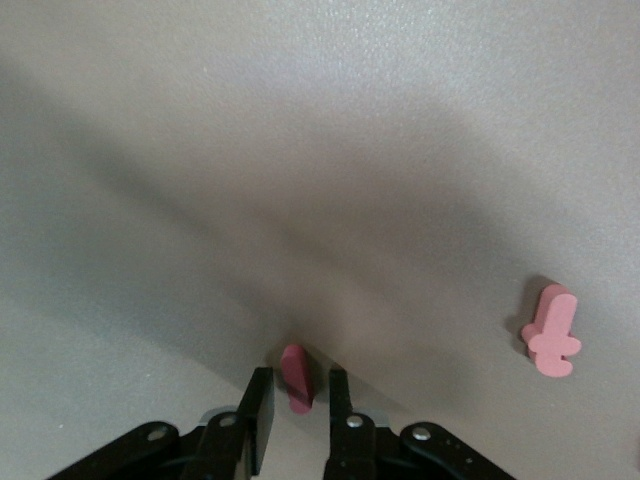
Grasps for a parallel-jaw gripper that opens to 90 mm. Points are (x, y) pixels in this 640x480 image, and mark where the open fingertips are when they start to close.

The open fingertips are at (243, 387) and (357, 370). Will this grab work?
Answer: Yes

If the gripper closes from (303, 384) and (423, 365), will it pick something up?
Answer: No

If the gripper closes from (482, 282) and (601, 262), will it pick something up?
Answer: No

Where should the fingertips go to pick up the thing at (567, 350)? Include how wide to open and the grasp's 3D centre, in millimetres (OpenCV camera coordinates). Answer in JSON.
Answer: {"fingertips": [[481, 353], [621, 307]], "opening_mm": 49, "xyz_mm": [80, 31, 137]}

